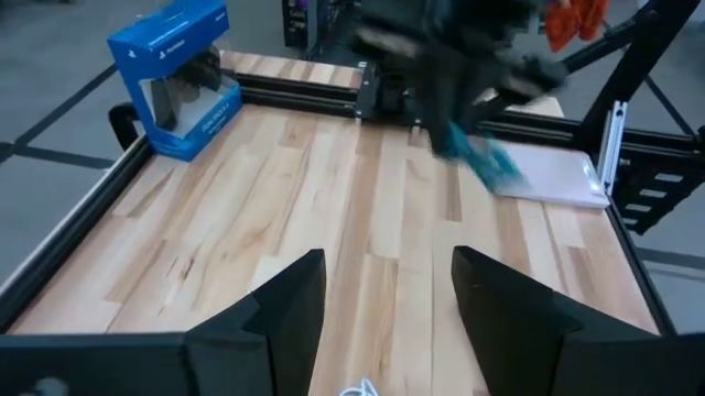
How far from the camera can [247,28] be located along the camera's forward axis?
2576 millimetres

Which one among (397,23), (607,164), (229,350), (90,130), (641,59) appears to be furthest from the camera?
(90,130)

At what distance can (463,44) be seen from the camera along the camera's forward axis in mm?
261

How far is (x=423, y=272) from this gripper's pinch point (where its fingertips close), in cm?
36.4

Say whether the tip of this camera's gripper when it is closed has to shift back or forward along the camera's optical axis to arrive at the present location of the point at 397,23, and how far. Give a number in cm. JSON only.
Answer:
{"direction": "forward", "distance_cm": 13.7}

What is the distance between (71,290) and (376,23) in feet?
1.438

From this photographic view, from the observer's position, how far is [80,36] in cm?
239.2

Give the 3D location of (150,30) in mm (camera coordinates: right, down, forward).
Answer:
(-263, -219, 452)

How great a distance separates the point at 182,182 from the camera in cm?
52.9

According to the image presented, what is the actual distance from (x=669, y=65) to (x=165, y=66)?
3.595 m

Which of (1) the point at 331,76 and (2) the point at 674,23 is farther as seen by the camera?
(1) the point at 331,76

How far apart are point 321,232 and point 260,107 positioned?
313 mm

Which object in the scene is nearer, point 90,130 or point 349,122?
point 349,122

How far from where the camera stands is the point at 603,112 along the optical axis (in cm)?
59.2

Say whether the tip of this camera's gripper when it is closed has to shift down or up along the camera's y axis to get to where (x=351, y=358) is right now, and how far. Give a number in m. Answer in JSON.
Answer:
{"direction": "down", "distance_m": 0.149}

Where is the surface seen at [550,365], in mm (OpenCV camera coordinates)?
(34, 29, 61)

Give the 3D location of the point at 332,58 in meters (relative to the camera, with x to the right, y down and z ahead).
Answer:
(-0.145, -0.866, 2.156)

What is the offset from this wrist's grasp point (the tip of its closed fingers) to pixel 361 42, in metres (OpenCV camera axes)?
(-0.006, -0.141, 0.162)

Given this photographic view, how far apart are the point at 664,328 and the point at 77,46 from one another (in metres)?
3.110

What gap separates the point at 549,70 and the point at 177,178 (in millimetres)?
494

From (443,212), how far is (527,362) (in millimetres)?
470

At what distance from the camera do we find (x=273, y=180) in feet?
1.790

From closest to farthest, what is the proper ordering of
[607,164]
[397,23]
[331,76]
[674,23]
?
[397,23] < [674,23] < [607,164] < [331,76]

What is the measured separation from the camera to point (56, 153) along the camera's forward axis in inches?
65.23

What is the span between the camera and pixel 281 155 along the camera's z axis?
0.583 meters

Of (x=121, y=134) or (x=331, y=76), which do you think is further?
(x=331, y=76)

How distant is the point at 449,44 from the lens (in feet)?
0.849
